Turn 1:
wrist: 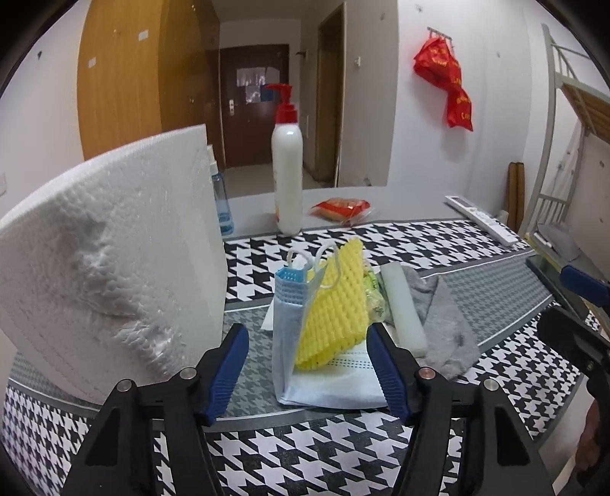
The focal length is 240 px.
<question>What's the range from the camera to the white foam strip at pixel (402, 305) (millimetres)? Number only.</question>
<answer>194</answer>
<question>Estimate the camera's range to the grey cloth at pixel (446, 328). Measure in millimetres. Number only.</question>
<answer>173</answer>
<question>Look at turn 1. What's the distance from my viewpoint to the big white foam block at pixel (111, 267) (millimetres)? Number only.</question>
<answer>55</answer>
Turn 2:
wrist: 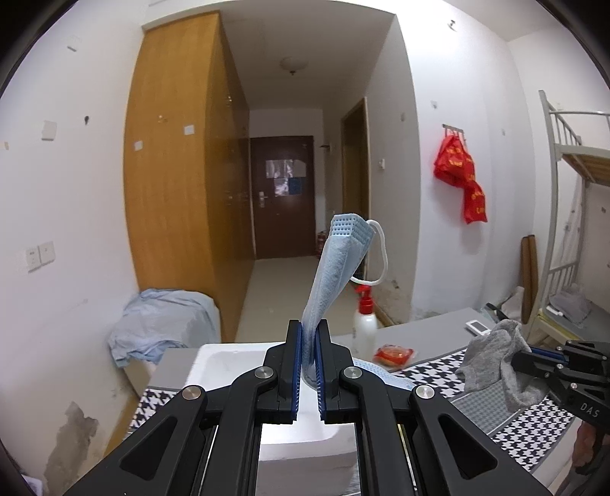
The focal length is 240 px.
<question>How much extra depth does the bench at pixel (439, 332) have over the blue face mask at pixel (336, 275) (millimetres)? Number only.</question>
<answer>429</answer>
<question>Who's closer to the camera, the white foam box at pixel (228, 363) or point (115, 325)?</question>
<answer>white foam box at pixel (228, 363)</answer>
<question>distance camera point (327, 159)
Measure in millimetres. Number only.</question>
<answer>3360</answer>
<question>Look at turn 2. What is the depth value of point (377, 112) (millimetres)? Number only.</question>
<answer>1614</answer>
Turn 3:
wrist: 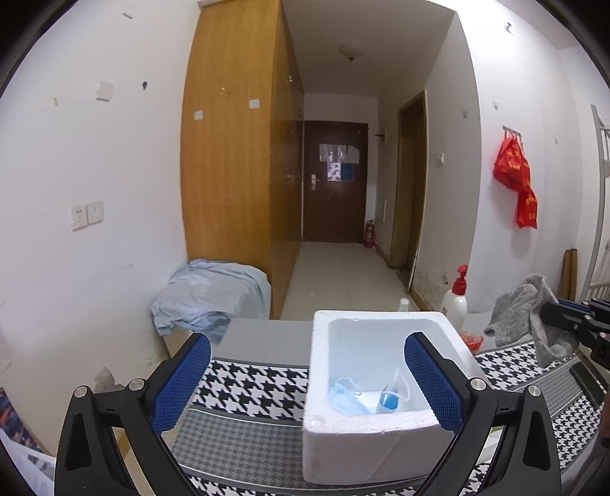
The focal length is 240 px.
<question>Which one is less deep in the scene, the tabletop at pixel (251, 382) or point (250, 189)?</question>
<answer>tabletop at pixel (251, 382)</answer>
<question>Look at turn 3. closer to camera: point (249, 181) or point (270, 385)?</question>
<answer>point (270, 385)</answer>
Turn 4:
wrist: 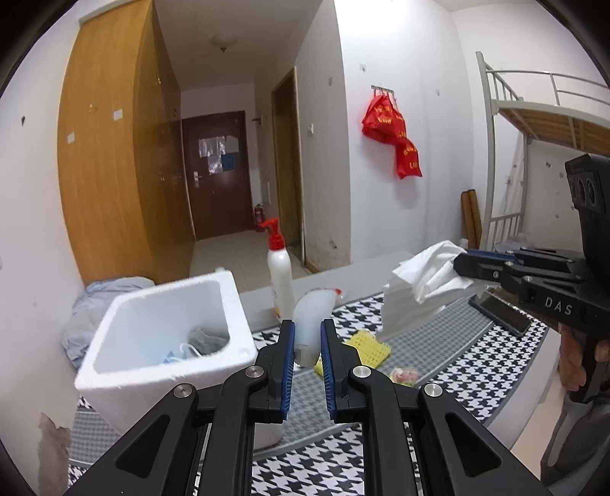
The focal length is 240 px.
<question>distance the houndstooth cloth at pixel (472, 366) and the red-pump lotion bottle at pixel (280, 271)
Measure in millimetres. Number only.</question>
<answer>371</answer>
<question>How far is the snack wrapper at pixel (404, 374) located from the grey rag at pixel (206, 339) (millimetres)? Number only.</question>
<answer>279</answer>
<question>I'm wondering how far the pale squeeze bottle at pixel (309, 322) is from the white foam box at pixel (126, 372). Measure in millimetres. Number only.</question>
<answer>158</answer>
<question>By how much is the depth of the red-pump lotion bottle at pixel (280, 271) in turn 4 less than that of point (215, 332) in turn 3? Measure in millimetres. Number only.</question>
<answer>633</answer>
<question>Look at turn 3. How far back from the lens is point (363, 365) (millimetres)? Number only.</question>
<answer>305</answer>
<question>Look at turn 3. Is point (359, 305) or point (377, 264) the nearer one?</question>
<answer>point (359, 305)</answer>
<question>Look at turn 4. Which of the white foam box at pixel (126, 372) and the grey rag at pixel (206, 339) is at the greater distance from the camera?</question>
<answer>grey rag</answer>
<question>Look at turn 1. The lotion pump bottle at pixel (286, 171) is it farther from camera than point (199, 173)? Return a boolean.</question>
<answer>true</answer>
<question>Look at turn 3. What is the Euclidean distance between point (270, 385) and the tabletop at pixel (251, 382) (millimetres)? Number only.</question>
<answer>36</answer>
